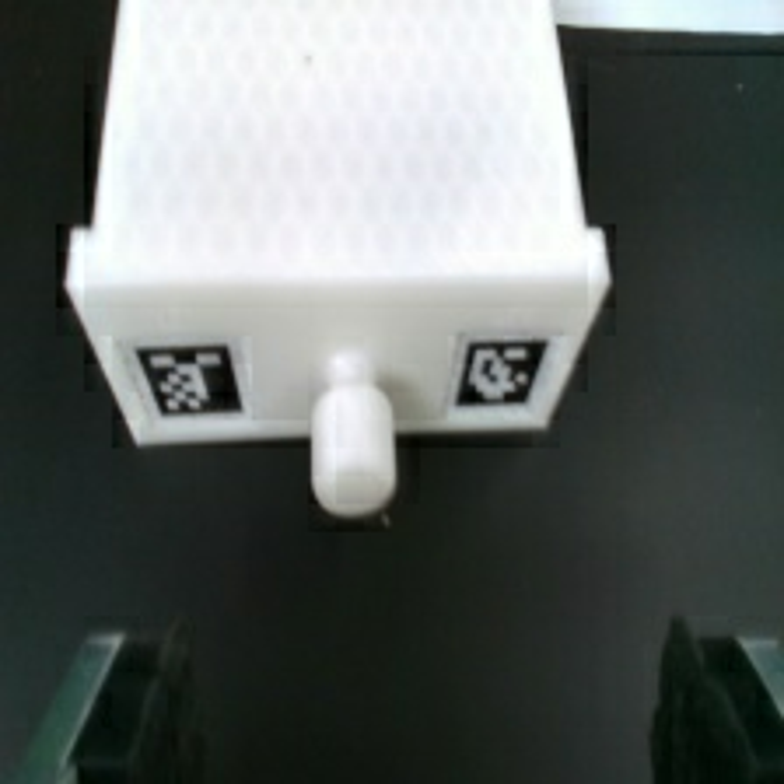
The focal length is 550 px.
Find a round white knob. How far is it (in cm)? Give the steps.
Pixel: (355, 474)
Endpoints: (313, 435), (393, 435)
Apparent span = 393 - 313 = 80 px
True span ~ 1.8 cm
Depth = focal length * true span / apparent span = 550 * 1.8 / 80 = 12.4 cm
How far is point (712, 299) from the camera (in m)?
0.172
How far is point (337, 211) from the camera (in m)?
0.118
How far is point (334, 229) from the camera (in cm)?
11.6
